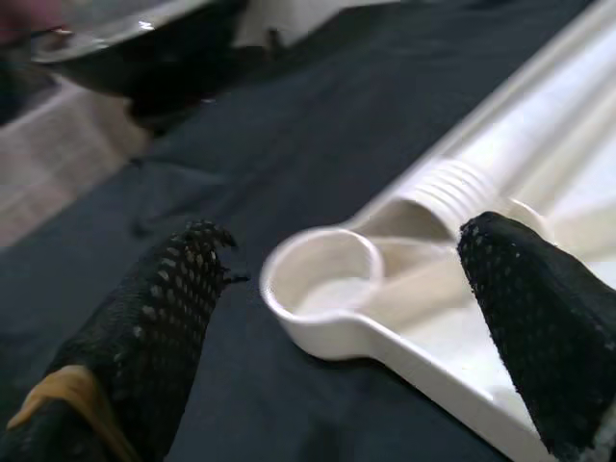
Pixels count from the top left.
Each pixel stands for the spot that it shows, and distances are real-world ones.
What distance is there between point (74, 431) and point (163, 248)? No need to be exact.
Measured in 3D, the distance from point (74, 431) to point (163, 248) is 0.04 metres.

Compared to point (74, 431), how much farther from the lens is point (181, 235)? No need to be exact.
Seen from the camera, point (181, 235) lies further off than point (74, 431) by about 0.03 metres.

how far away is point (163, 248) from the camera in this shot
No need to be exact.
Point (163, 248) is at a depth of 0.08 metres.

